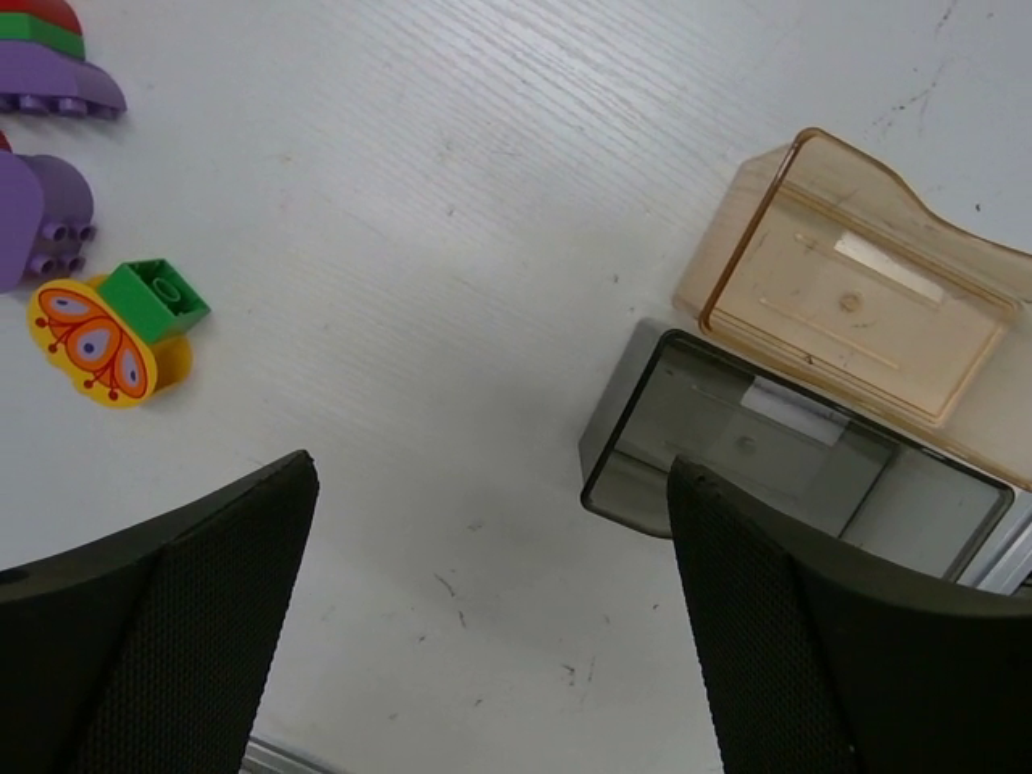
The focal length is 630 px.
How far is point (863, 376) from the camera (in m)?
0.303
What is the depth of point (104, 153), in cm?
28.4
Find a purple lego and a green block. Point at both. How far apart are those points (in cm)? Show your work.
Purple lego: at (44, 81), depth ≈ 24.8 cm
Green block: at (155, 302), depth ≈ 27.0 cm
Offset in the image plane ≈ 9.0 cm
Depth offset = 27.0 - 24.8 = 2.2 cm
Total distance = √(offset in the image plane² + depth offset²) = √(9.0² + 2.2²) = 9.3 cm
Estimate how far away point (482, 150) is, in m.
0.281
